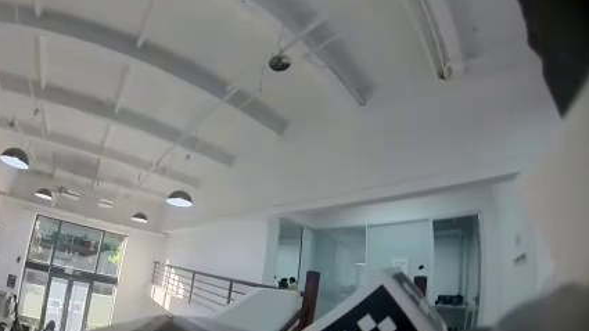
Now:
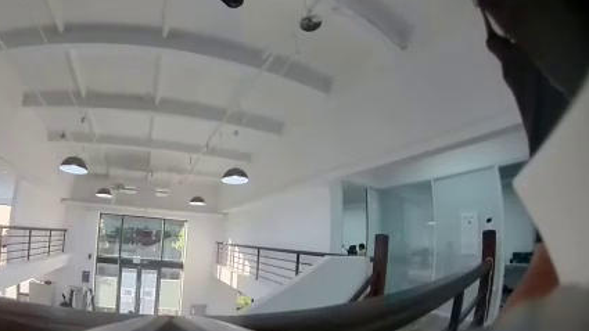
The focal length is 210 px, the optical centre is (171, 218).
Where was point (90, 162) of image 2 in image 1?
[35, 158]
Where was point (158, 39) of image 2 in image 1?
[131, 48]
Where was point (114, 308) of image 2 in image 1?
[39, 319]
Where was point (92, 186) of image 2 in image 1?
[33, 184]
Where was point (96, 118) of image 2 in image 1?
[50, 113]
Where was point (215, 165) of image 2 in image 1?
[162, 185]
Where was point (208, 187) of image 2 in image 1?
[153, 205]
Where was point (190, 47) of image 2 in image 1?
[160, 63]
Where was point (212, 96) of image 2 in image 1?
[172, 116]
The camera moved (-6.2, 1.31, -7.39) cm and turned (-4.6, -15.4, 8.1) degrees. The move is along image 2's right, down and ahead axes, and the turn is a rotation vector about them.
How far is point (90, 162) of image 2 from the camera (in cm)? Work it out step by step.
Same point in image 1: (35, 158)
Lens distortion: too large to triangulate
Depth by eye ≈ 527.0 cm
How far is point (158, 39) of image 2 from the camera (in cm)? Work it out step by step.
Same point in image 1: (131, 48)
Lens distortion: too large to triangulate
Depth by eye ≈ 196.3 cm
